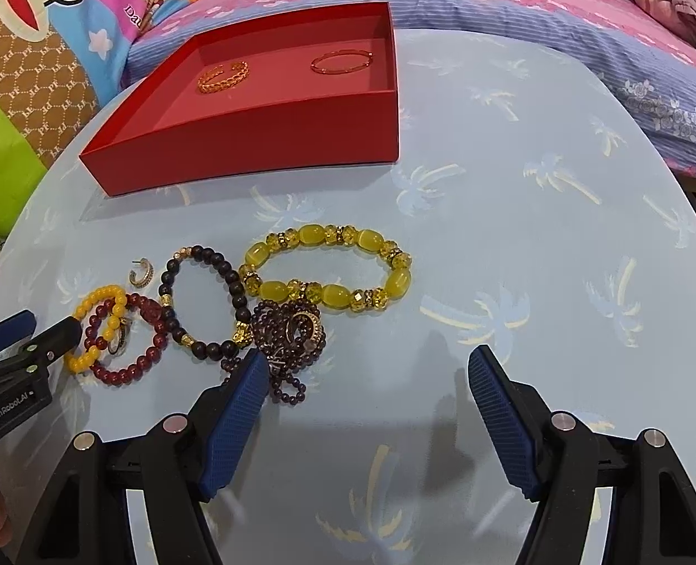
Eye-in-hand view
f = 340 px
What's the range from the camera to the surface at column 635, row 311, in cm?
13.1 cm
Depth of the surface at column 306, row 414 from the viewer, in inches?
5.3 in
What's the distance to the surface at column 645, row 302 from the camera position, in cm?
13.2 cm
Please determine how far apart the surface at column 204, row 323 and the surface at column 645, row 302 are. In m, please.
0.232 m
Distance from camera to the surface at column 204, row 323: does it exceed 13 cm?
yes
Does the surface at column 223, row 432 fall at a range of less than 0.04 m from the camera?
no
